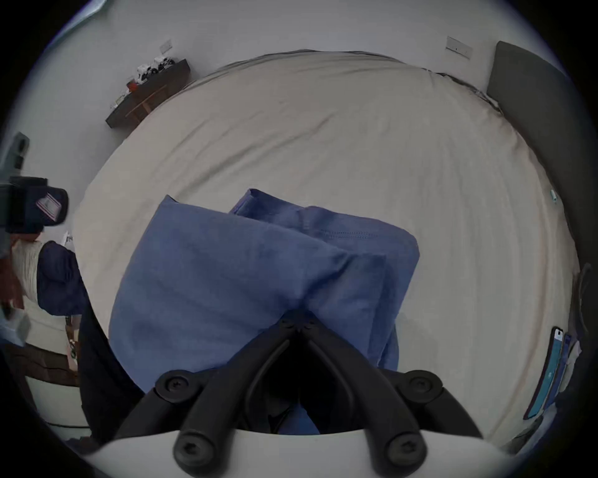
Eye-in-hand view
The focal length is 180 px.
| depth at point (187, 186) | 20.5 cm. |
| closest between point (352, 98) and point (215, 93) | Point (352, 98). |
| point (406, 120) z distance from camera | 21.8 cm. |
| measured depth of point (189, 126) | 31.1 cm. |
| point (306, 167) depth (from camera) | 18.6 cm. |
